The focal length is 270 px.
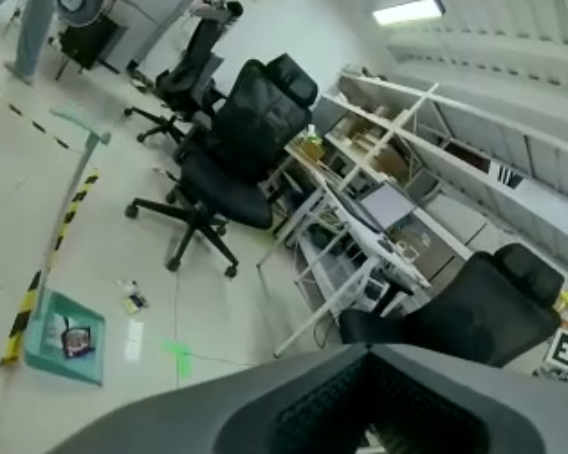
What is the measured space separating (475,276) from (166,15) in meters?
3.706

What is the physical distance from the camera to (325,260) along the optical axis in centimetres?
228.4

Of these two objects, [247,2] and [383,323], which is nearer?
[383,323]

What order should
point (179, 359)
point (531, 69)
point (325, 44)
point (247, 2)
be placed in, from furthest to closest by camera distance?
point (325, 44) > point (247, 2) > point (531, 69) > point (179, 359)

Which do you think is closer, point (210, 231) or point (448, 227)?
point (210, 231)

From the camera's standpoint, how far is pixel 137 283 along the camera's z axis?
1142 mm

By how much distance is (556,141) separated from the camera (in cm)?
100.5

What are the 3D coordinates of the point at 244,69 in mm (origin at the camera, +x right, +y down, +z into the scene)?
(-259, -881, 1446)

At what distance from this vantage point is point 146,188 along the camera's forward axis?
1.718m

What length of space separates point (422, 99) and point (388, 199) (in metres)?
1.227

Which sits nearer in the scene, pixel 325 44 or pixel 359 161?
pixel 359 161

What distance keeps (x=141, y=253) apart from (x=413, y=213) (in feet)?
4.619

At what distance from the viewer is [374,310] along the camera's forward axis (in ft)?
3.714

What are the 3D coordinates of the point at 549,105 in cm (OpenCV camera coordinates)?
(229.6, -112.4, 154.9)

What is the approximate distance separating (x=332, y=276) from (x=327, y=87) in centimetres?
290.8

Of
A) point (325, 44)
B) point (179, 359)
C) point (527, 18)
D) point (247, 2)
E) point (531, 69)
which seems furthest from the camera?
point (325, 44)

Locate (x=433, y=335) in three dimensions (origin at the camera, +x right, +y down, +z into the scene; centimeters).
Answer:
(64.9, 51.0, 105.6)

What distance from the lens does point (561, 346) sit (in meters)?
0.246

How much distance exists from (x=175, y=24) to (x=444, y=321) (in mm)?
3985

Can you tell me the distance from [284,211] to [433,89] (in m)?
1.788

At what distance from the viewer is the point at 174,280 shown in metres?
1.311

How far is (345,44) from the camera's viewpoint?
3.417m

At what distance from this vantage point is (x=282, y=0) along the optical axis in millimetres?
2947
